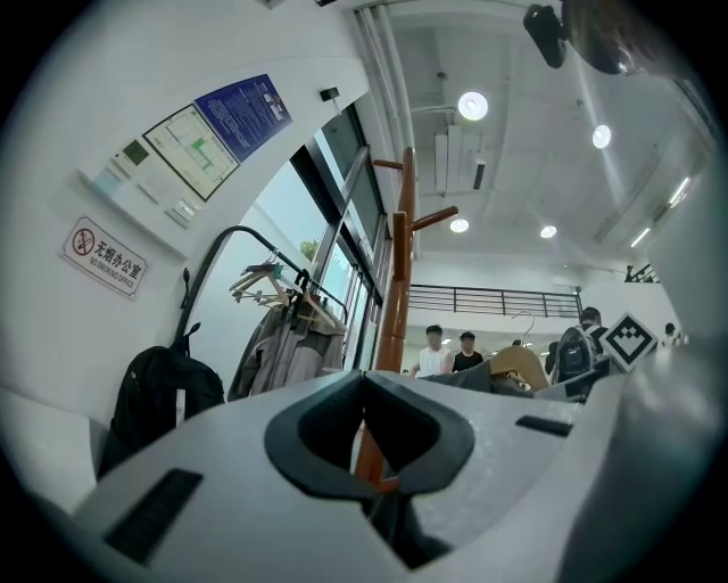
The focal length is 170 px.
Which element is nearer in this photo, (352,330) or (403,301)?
(403,301)

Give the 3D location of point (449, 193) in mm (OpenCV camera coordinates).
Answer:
(2257, -2459, 3772)

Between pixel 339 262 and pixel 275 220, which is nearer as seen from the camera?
pixel 275 220

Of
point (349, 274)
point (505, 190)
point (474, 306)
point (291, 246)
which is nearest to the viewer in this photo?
point (291, 246)

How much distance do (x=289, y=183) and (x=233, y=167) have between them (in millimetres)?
835

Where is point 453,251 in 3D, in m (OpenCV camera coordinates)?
(3.149, -1.310, 5.413)

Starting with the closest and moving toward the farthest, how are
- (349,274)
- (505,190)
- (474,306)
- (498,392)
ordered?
(498,392), (349,274), (505,190), (474,306)

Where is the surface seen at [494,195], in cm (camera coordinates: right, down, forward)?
(339.5, -240.6, 342.7)

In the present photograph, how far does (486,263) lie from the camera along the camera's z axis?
4807mm

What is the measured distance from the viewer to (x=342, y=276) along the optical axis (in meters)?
2.14

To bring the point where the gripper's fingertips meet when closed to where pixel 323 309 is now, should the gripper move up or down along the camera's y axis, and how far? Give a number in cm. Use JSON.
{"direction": "down", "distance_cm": 4.7}

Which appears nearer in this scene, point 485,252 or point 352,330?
point 352,330

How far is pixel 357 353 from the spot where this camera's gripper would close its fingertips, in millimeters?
2853

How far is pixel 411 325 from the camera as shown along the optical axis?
489.6cm

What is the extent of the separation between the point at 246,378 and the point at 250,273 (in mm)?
554

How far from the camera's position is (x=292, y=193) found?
48.54 inches

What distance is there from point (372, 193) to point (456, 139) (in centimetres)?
208.9

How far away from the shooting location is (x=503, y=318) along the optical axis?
4112mm

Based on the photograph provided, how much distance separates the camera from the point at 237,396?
709 mm

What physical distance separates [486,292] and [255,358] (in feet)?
18.77

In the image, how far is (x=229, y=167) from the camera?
1.432 ft

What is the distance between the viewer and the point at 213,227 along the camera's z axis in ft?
1.44

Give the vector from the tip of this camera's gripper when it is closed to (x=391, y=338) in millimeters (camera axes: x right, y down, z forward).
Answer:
(30, 9, 100)

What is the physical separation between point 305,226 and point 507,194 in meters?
4.96

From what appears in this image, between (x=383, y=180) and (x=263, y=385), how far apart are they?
3787 millimetres

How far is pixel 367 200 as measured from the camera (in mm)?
3131

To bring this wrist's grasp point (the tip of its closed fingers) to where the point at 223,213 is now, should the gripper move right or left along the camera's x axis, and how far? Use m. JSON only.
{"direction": "left", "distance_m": 0.475}
